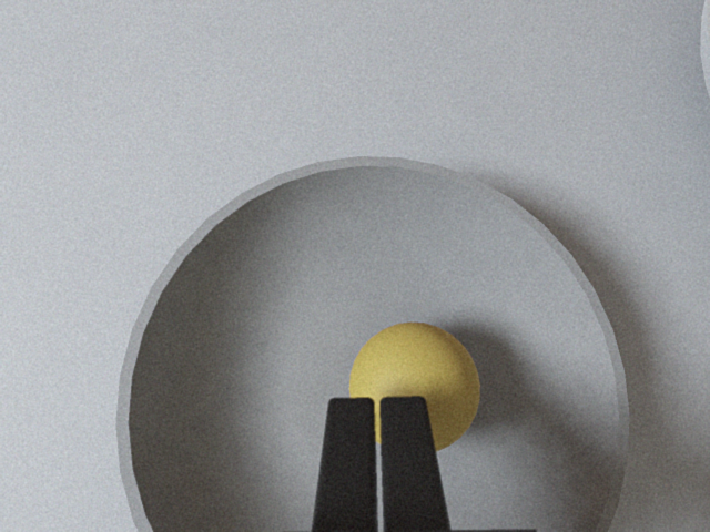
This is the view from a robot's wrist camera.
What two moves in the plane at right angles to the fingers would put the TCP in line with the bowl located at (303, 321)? left: 2.3cm and up: 0.2cm
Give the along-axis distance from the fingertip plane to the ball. 1.3cm
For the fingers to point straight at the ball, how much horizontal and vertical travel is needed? right: 1.1cm and up: 0.5cm
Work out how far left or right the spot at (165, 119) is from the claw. left: 7.2cm
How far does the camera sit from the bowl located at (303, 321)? 15.8cm
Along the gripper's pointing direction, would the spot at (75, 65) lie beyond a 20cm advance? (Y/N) N
